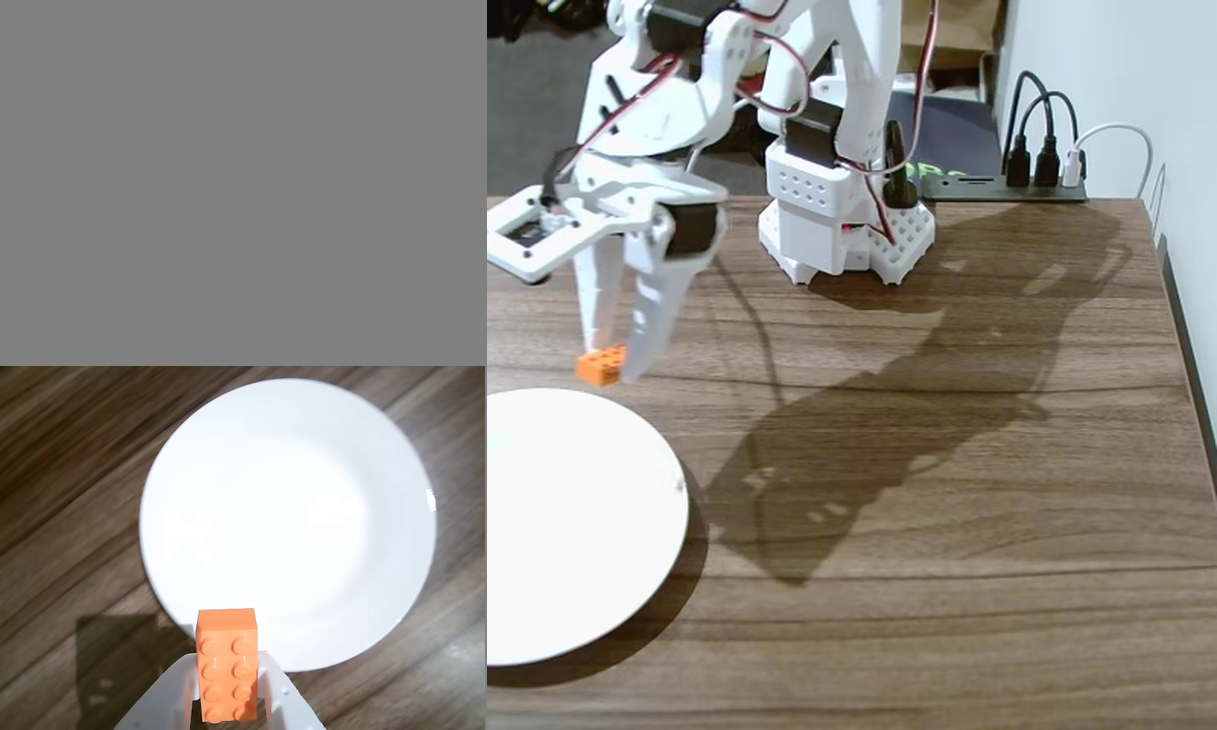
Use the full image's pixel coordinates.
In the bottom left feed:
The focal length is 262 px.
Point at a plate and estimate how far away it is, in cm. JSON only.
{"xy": [303, 465], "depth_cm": 18.2}
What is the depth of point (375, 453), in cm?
17.4
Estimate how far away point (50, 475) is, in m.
0.21
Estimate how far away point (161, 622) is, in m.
0.19
